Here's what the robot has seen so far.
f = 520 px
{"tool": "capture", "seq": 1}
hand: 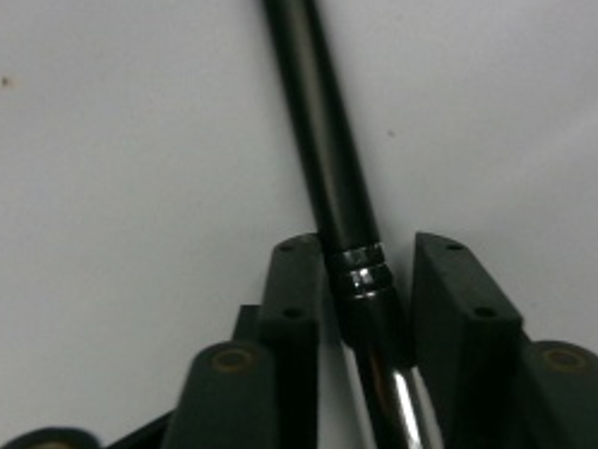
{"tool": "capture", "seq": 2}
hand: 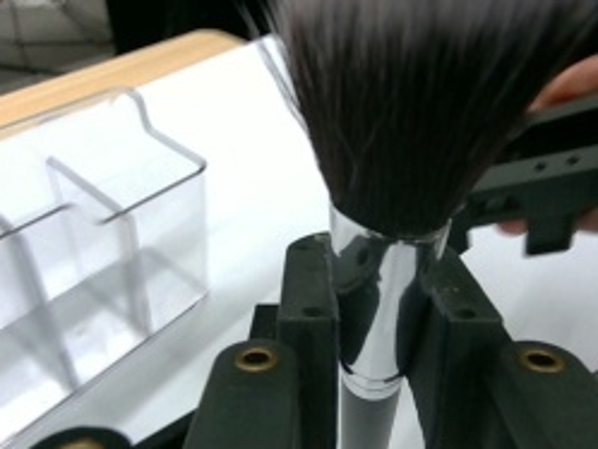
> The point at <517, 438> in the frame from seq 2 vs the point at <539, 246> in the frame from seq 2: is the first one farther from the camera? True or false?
false
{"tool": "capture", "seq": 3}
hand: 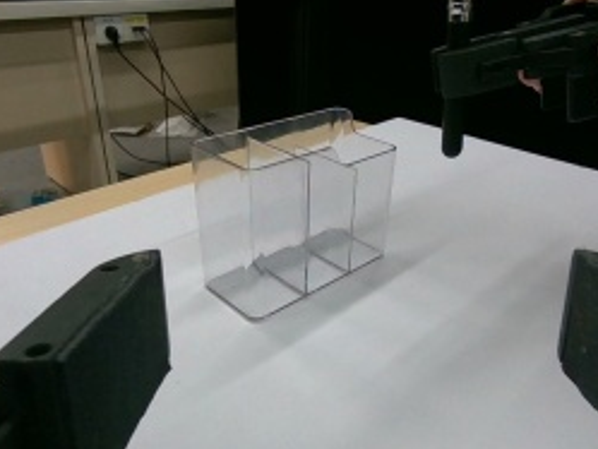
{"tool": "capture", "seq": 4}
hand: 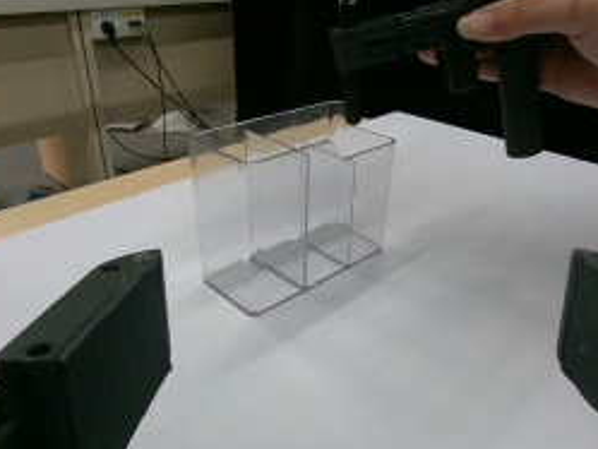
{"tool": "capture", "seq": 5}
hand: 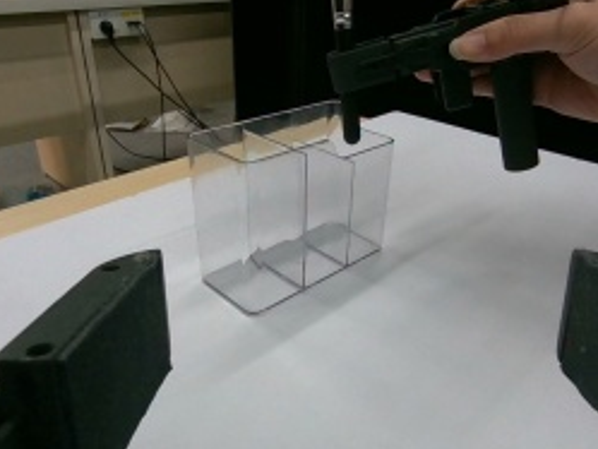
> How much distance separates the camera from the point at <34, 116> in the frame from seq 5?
~1611 mm
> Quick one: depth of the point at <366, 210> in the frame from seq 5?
~359 mm
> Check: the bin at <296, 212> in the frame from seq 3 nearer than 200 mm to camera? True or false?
false
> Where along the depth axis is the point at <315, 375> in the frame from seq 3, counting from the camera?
~285 mm
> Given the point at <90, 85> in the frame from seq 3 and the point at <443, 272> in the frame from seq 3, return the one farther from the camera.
the point at <90, 85> in the frame from seq 3
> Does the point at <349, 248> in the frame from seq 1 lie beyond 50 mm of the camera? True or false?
true
